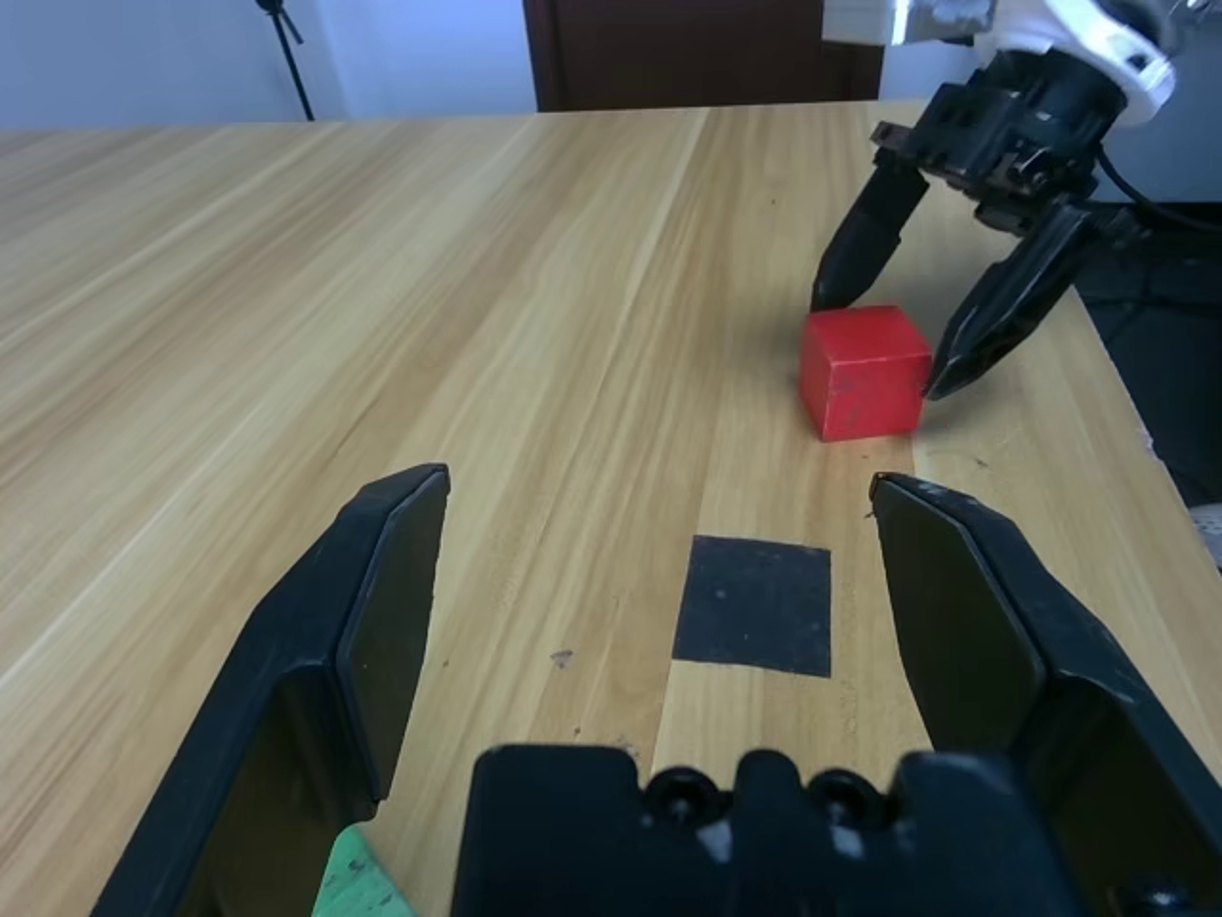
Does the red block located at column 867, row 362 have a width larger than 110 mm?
no
